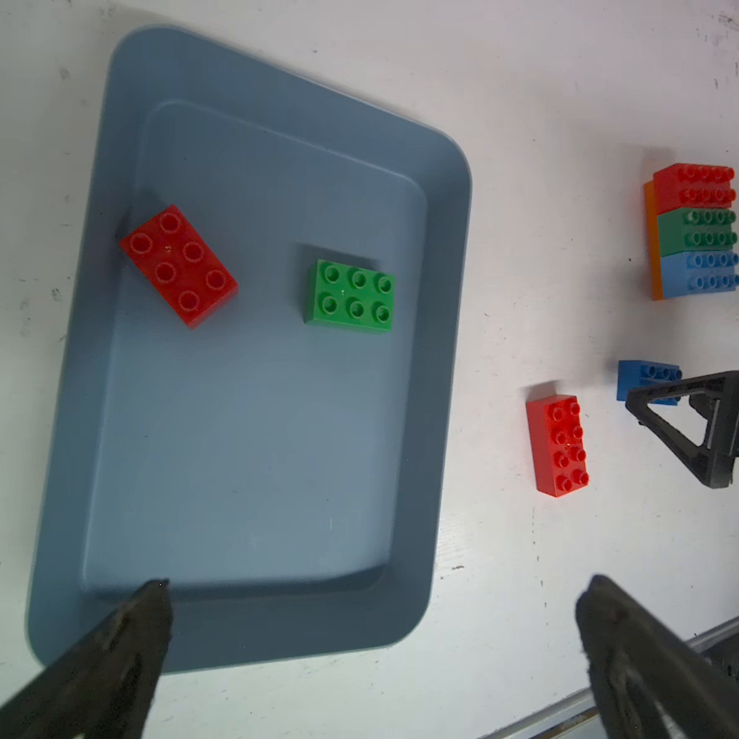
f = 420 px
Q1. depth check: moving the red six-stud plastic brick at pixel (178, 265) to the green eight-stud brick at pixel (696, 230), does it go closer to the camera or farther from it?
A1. farther

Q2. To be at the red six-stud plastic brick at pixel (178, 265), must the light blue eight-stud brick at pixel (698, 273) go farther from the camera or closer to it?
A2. closer

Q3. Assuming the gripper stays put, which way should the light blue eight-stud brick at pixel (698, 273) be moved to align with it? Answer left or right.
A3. left

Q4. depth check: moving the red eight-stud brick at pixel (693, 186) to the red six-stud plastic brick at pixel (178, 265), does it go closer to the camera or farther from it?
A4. closer

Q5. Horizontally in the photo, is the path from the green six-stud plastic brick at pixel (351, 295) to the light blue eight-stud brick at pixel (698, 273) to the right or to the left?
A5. right

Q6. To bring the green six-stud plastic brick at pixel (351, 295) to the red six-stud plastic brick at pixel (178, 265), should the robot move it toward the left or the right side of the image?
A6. left

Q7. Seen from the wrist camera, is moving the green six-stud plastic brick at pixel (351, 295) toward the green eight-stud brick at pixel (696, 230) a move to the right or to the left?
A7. right

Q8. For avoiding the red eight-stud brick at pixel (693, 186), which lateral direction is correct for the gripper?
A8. left

